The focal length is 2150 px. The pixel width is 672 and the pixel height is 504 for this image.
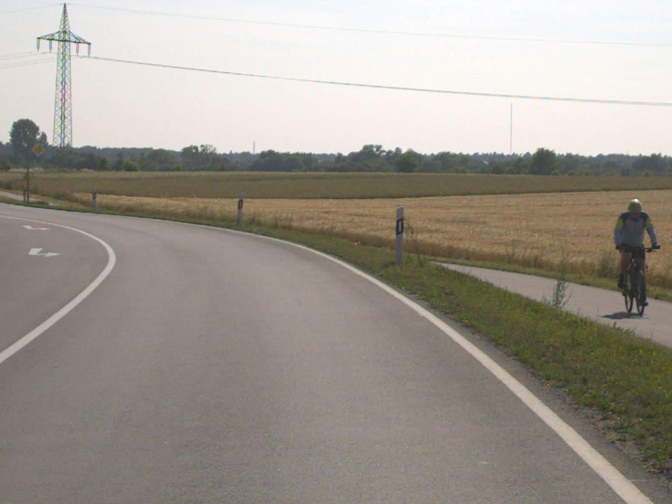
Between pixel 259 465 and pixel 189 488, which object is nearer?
pixel 189 488

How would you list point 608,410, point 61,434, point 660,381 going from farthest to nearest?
point 660,381 → point 608,410 → point 61,434

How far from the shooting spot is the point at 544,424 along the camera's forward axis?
13.5 m

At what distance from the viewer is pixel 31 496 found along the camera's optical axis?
10.5 m

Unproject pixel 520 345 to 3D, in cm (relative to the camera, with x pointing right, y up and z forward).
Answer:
(168, -84, 1951)

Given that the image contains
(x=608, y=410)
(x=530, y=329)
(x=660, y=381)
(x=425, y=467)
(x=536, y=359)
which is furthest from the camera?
(x=530, y=329)

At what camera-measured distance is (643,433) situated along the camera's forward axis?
42.5 feet

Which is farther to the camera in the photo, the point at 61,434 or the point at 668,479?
the point at 61,434

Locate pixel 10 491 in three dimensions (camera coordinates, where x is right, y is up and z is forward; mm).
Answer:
(-1598, -1166, 10595)

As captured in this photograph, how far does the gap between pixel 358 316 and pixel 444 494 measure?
501 inches

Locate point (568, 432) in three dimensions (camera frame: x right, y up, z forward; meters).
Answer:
(1.41, -1.09, 13.01)

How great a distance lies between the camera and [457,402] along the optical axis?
580 inches

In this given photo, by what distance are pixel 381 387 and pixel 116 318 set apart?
7.74m

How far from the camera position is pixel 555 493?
417 inches

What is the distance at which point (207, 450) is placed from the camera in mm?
12263

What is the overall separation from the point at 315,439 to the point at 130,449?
3.77 feet

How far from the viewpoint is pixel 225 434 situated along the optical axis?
1306 cm

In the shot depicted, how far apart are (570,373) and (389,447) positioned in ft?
14.2

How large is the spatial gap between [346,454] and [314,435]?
826 millimetres

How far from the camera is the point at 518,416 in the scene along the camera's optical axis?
45.6ft

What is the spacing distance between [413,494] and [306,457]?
150 centimetres

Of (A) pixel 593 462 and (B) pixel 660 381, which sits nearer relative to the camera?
(A) pixel 593 462

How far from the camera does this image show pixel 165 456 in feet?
39.1
